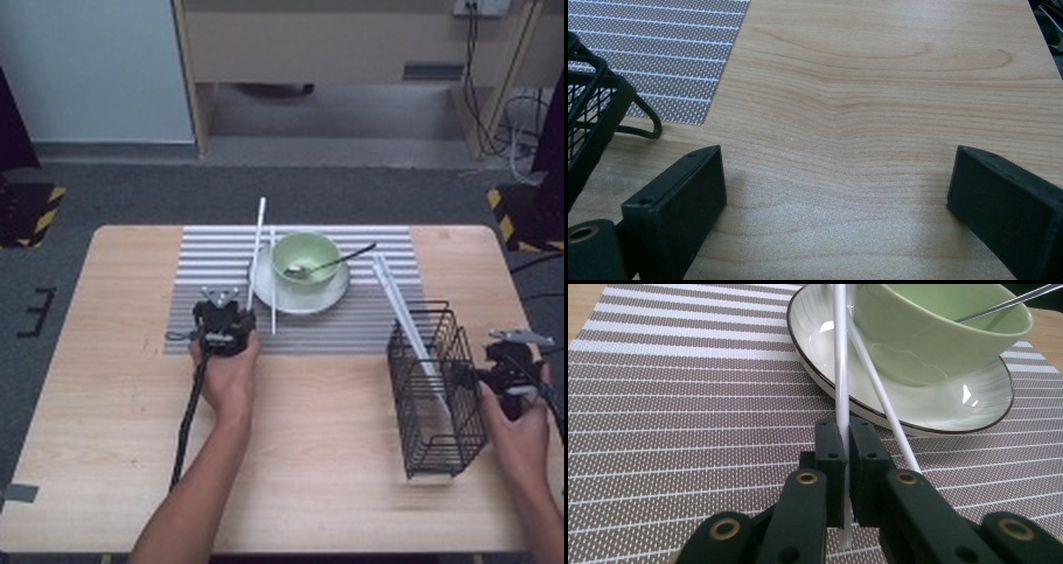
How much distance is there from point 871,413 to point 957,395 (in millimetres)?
112

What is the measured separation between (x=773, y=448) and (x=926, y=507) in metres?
0.105

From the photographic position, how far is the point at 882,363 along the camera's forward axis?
7.11 inches

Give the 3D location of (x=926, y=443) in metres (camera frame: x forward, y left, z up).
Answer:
(0.179, -0.078, -0.014)

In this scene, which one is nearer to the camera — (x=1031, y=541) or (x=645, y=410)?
(x=1031, y=541)

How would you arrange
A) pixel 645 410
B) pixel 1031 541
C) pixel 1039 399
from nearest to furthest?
1. pixel 1031 541
2. pixel 645 410
3. pixel 1039 399

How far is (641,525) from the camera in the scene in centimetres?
11.4

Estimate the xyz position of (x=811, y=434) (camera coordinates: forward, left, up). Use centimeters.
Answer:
(16.2, 0.3, -0.7)

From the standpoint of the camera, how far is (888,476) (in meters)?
0.073

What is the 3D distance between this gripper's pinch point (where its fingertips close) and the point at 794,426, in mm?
56

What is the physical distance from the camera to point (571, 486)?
11.7 cm

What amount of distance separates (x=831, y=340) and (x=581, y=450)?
17.9cm

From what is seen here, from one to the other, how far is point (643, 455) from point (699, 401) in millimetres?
45

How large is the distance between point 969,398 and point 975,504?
0.087 meters

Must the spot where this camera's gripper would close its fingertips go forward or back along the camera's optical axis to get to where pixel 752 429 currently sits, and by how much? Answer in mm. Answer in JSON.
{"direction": "forward", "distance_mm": 42}

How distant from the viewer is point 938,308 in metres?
0.220

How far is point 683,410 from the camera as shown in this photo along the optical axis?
153mm

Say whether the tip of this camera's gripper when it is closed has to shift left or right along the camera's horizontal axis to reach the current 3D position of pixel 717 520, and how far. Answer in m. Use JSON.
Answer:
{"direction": "left", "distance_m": 0.033}

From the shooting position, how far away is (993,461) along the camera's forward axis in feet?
0.601

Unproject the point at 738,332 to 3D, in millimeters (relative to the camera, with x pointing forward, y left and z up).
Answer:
(206, 64, 75)

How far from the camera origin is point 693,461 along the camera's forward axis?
0.136 metres

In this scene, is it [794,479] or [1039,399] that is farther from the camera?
[1039,399]

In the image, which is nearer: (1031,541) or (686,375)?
(1031,541)

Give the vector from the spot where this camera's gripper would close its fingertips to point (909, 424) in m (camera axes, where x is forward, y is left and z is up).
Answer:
(0.026, -0.042, 0.007)

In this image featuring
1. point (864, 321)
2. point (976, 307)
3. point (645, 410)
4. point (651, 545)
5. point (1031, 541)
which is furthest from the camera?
point (976, 307)

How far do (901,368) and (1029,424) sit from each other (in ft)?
0.452

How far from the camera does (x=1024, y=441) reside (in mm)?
203
